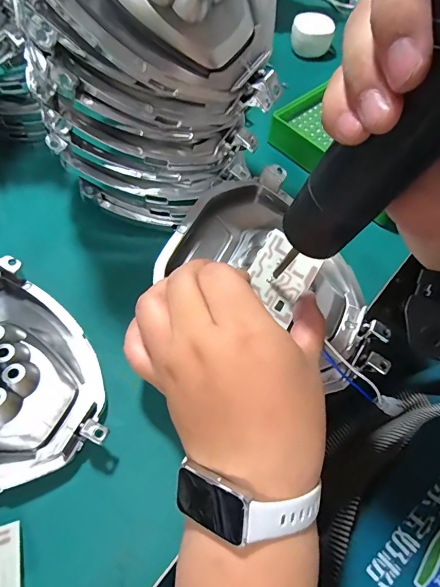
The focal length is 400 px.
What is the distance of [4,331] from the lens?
0.250 metres

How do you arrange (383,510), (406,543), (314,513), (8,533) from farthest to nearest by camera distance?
(383,510) > (406,543) > (8,533) > (314,513)

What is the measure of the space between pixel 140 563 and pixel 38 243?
22.7 centimetres

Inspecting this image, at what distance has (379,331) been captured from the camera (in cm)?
25.1

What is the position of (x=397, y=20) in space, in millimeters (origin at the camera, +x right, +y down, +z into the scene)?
(49, -76, 110)

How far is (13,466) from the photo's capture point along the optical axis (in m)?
0.219

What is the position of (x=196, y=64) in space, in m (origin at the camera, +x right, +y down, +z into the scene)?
(-0.013, -0.124, 0.216)

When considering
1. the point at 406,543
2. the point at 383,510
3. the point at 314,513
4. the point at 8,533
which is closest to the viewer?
the point at 314,513

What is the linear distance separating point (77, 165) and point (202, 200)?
0.093m

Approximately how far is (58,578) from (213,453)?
0.365 feet

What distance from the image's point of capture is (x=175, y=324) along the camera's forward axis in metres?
0.200

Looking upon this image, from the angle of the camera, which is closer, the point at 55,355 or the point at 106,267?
the point at 55,355

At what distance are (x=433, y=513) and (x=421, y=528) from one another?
0.47 inches

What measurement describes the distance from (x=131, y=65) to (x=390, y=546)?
324mm

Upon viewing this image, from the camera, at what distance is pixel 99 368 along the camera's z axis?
25.7 cm

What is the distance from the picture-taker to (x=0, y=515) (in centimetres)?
21.8

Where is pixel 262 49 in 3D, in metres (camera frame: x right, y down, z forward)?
(0.025, -0.143, 0.233)

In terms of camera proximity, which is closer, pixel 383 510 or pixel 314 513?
pixel 314 513

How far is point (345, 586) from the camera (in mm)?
262

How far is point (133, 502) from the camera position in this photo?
0.749 ft

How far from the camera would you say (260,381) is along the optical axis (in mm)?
182

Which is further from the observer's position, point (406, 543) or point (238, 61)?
point (406, 543)

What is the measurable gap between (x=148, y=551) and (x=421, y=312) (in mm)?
195
